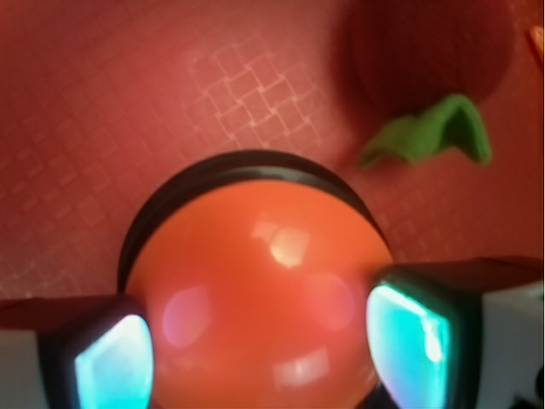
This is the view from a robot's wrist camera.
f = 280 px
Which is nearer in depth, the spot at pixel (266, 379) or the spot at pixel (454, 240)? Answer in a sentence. The spot at pixel (266, 379) sits closer.
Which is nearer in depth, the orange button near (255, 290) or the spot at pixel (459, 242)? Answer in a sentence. The orange button near (255, 290) sits closer.
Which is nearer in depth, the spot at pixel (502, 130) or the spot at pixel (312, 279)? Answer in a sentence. The spot at pixel (312, 279) sits closer.
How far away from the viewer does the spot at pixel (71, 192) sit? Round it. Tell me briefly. Maybe 3 inches.
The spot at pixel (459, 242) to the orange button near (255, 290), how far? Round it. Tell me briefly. About 4 inches apart.
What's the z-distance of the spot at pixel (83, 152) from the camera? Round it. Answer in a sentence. I'd say 3 inches.
